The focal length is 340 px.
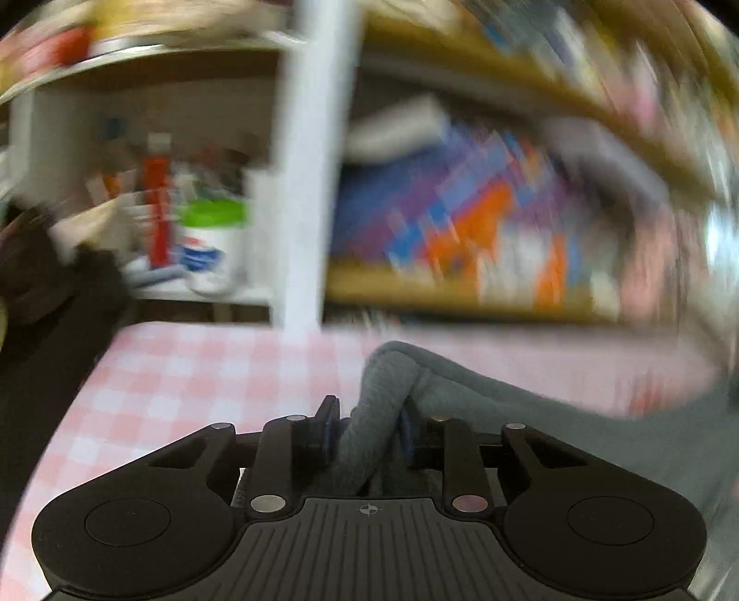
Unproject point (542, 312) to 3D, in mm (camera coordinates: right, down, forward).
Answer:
(239, -10, 438)

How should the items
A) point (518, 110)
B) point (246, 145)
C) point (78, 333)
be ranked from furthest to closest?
1. point (246, 145)
2. point (518, 110)
3. point (78, 333)

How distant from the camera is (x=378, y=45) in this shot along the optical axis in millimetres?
329

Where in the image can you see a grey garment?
[531,416]

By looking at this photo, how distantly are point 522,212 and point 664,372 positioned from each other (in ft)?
1.078

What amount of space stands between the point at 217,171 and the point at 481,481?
52.1 centimetres

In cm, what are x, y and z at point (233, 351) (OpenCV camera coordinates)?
(-12.3, 2.9, 29.2)

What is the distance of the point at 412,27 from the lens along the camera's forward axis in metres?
0.254

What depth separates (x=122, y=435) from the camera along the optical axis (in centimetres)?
18.7

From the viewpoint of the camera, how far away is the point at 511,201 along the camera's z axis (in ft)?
1.399

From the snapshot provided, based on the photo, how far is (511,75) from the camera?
0.337m

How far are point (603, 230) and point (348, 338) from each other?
46.2 centimetres

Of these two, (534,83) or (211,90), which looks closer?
(534,83)

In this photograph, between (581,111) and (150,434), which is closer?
(150,434)

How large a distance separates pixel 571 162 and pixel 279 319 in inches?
18.03

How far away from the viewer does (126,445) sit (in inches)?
7.14

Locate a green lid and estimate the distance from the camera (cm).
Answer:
(214, 212), 35.3 cm

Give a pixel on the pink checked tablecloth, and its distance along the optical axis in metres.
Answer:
(194, 370), 0.262 metres

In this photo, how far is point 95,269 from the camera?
26.8cm

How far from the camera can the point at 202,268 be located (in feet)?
1.234
